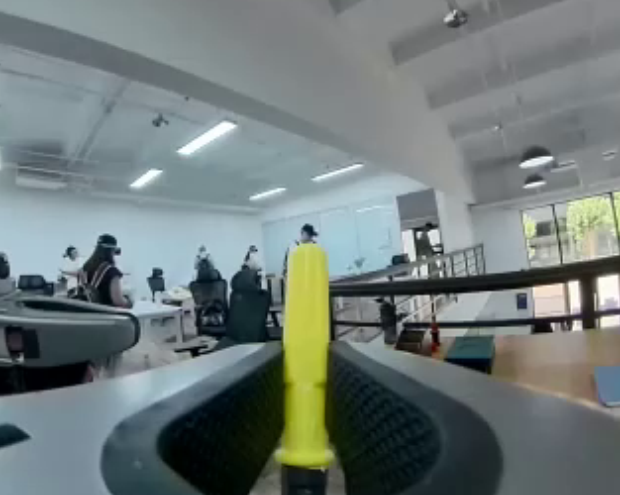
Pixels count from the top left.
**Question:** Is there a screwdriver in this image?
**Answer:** yes

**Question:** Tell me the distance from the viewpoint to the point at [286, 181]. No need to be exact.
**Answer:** I'd say 632 centimetres.

